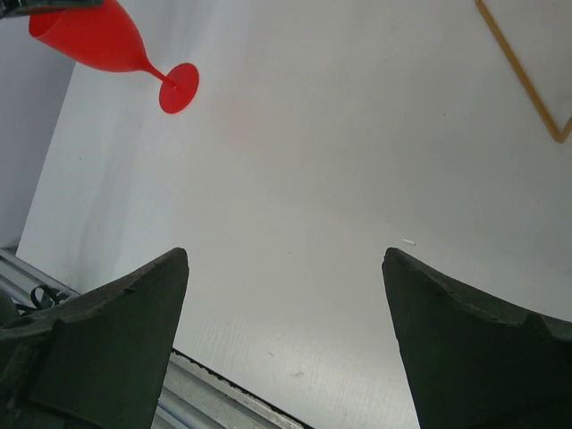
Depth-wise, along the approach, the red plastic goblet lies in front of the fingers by 0.284 meters.
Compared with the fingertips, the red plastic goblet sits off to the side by 0.189 meters to the left.
